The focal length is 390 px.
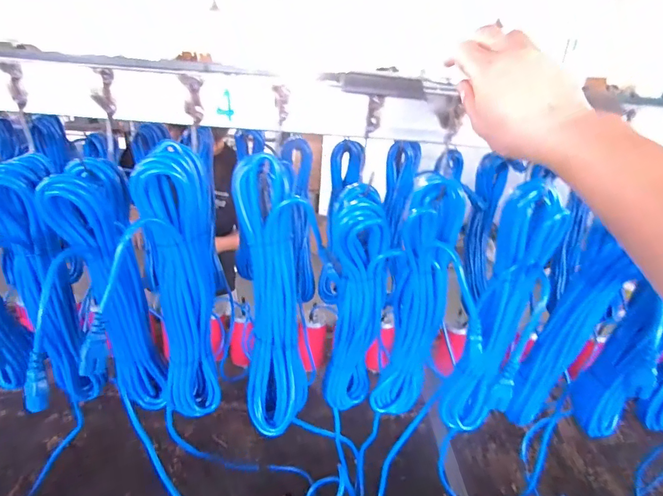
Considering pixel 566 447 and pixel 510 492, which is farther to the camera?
pixel 566 447

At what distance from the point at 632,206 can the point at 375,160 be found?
0.546 meters

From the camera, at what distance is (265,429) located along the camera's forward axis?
1.656ft

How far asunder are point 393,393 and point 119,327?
1.273 feet

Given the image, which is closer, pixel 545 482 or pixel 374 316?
pixel 374 316

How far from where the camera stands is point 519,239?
0.467 m

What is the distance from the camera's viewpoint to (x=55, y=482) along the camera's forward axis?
772 millimetres

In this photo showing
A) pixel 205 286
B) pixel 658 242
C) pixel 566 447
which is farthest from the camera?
pixel 566 447

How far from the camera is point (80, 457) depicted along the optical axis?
833 millimetres

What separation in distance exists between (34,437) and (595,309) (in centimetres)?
113.3

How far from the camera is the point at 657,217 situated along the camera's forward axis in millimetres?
259

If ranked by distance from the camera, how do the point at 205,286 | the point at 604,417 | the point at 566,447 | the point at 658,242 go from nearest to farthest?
1. the point at 658,242
2. the point at 205,286
3. the point at 604,417
4. the point at 566,447

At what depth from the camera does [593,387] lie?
0.595 meters

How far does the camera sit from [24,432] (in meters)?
0.878

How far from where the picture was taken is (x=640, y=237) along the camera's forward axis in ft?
0.894

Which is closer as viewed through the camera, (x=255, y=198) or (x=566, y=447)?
(x=255, y=198)

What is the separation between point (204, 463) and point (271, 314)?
49.7 centimetres

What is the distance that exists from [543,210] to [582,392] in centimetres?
33.8

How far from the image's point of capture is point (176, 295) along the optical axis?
47.0 cm

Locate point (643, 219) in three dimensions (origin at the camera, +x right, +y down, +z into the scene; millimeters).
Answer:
(209, -19, 267)

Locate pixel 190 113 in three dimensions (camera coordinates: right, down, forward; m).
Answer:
(-0.162, -0.154, 0.450)

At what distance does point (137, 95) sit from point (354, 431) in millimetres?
734

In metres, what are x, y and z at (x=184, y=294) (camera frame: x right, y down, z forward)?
(-0.175, 0.056, 0.467)
